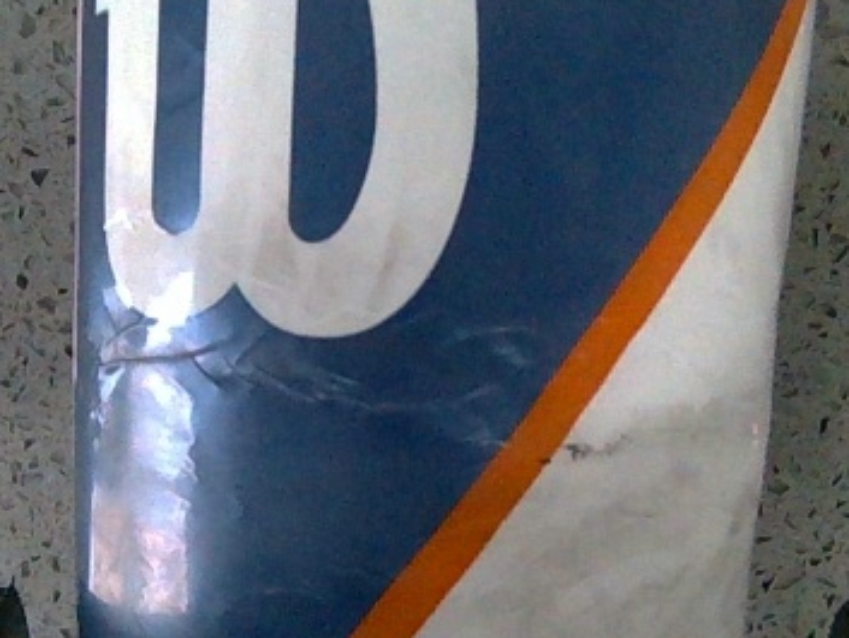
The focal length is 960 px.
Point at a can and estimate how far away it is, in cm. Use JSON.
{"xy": [443, 87], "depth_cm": 6.5}
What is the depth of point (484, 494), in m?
0.07
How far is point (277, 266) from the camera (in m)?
0.07
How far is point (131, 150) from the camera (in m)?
0.07
